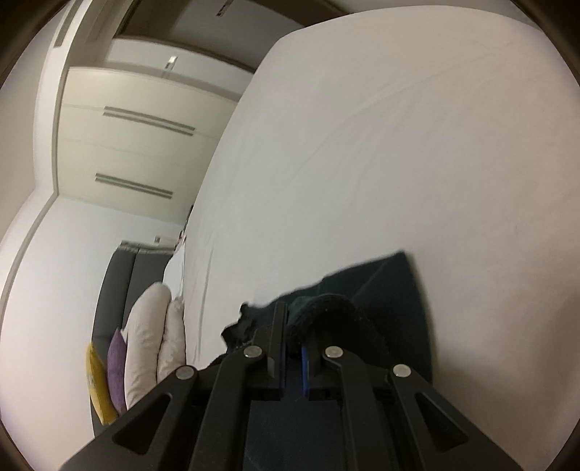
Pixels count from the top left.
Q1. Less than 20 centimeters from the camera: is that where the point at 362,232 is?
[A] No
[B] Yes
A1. [B] Yes

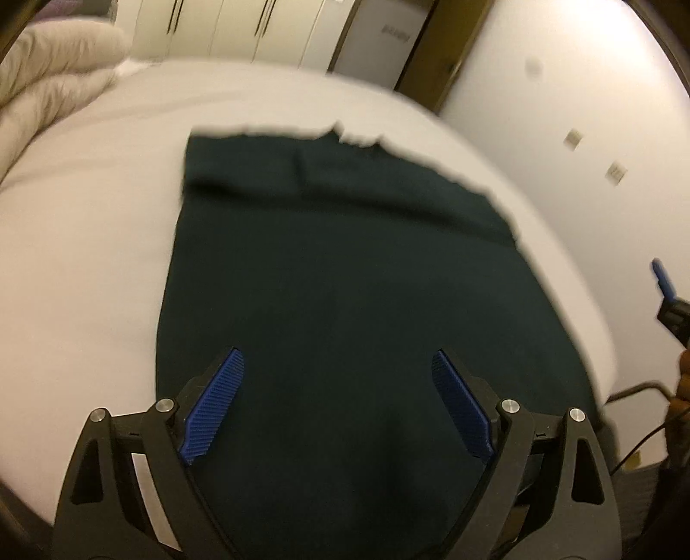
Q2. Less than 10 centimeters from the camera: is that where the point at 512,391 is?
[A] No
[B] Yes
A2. [A] No

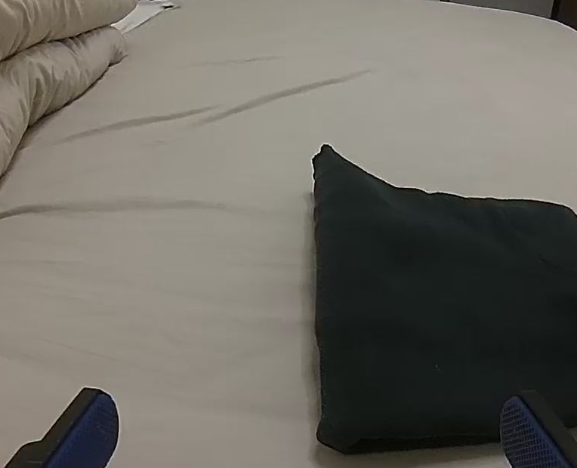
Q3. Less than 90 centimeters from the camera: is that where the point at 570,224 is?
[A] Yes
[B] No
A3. [A] Yes

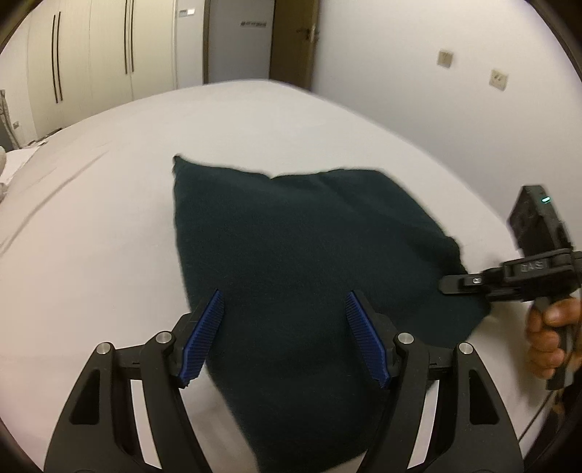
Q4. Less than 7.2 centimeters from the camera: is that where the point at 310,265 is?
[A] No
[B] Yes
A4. [A] No

